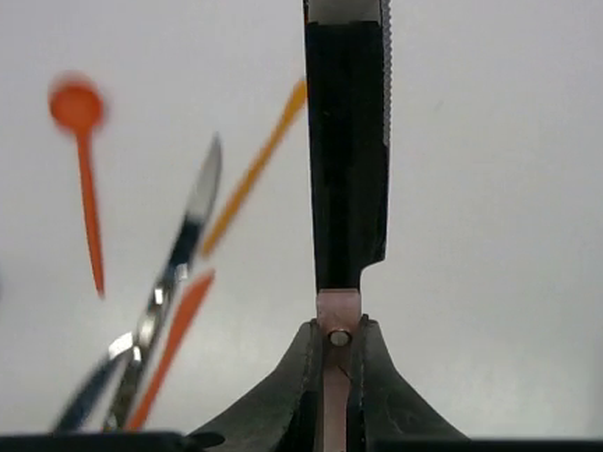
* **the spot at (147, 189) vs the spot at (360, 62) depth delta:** 34.6 cm
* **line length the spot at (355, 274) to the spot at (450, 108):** 36.4 cm
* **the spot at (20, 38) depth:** 52.5 cm
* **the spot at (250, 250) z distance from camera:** 42.7 cm
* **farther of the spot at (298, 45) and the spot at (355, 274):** the spot at (298, 45)
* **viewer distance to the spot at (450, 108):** 45.4 cm
